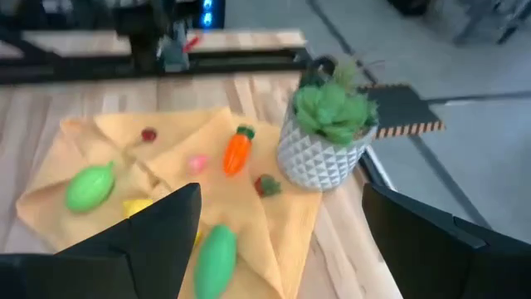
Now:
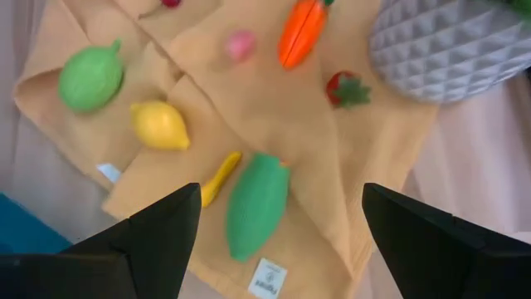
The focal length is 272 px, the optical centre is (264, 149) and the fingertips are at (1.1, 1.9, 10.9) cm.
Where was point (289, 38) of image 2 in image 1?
[229, 157]
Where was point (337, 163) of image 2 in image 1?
[266, 228]
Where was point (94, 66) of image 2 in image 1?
[97, 178]
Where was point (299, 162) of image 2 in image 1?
[242, 231]
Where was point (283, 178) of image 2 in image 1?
[233, 240]
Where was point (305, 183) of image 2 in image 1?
[247, 245]
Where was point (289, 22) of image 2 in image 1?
[228, 148]
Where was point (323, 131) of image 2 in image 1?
[256, 211]
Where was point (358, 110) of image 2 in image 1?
[275, 197]
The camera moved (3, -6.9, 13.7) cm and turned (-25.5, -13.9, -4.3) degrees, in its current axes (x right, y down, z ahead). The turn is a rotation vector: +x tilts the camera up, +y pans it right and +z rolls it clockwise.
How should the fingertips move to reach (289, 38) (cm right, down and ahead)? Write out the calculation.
Same point in image 1: (229, 157)
Lens distortion: small
Corrected for the turn = (229, 157) rotated by (25.5, 13.9, 4.3) degrees = (301, 28)
Parallax in x = 301 - 289 = 12 px
Pixels from centre = 301 - 264 = 37 px
Depth = (focal length × move right - pixels from centre × move ahead) / parallax = (272 × 3 - 37 × 13.7) / 12 = (816 - 506.9) / 12 = 309.1 / 12 = 25.8 cm
Right of the camera = (x - centre x) × depth / focal length = (289 - 264) × 25.8 / 272 = 2.4 cm
Down from the camera = (y - centre y) × depth / focal length = (38 - 149) × 25.8 / 272 = -10.5 cm
From the fingertips = (right, down, depth) - fingertips = (2.4, -10.5, 25.8) - (1.1, 1.9, 10.9) = (1.3, -12.4, 14.9) cm
Between the fingers? no
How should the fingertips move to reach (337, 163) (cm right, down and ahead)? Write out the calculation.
Same point in image 1: (266, 228)
Lens distortion: small
Corrected for the turn = (266, 228) rotated by (25.5, 13.9, 4.3) degrees = (332, 107)
Parallax in y = 107 - 163 = -56 px
Pixels from centre = 107 - 149 = -42 px
Depth = (focal length × move down - pixels from centre × move ahead) / parallax = (272 × (-6.9) - (-42) × 13.7) / (-56) = (-1876.8 - (-575.4)) / (-56) = -1301.4 / (-56) = 23.2 cm
Right of the camera = (x - centre x) × depth / focal length = (337 - 264) × 23.2 / 272 = 6.2 cm
Down from the camera = (y - centre y) × depth / focal length = (163 - 149) × 23.2 / 272 = 1.2 cm
From the fingertips = (right, down, depth) - fingertips = (6.2, 1.2, 23.2) - (1.1, 1.9, 10.9) = (5.1, -0.7, 12.3) cm
Between the fingers? no
